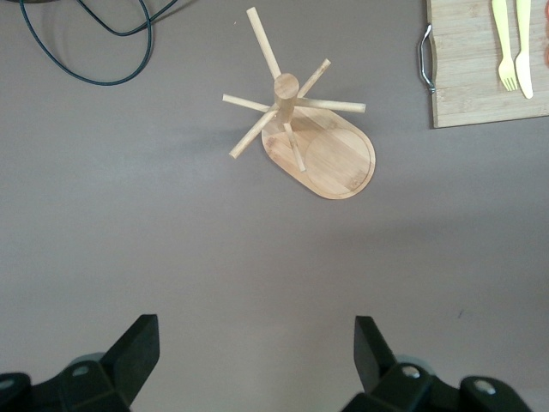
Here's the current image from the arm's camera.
Question: What is the distance between the camera and pixel (397, 33) in mm?
Answer: 585 mm.

Question: distance camera pixel (254, 202)
Measure in mm.
Answer: 623 mm.

Question: how far pixel (401, 269) from pixel (254, 202)
Measure in mm.
Answer: 308 mm.

